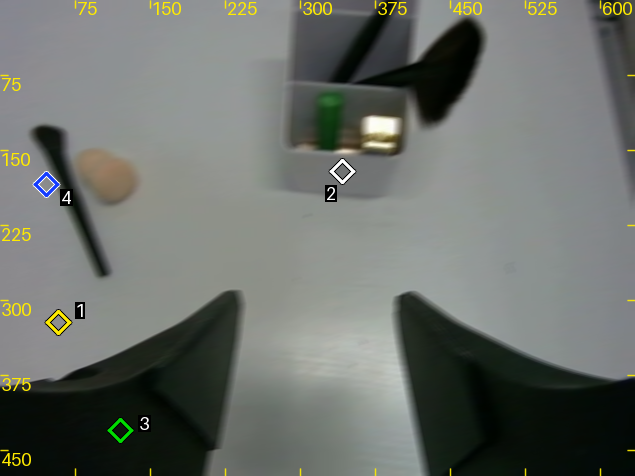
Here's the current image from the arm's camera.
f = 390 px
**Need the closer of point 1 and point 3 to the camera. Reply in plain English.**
Point 1 and point 3 differ in depth, and the closer of them is point 3.

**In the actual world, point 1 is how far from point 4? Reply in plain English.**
The estimated distance from point 4 to point 1 is 0.135 m.

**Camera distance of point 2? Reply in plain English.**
The distance between the camera and point 2 comes out to 0.322 m.

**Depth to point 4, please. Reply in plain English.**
Point 4 sits 0.363 m from the camera.

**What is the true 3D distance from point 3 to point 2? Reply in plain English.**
A string stretched from point 3 to point 2 would measure 0.280 m.

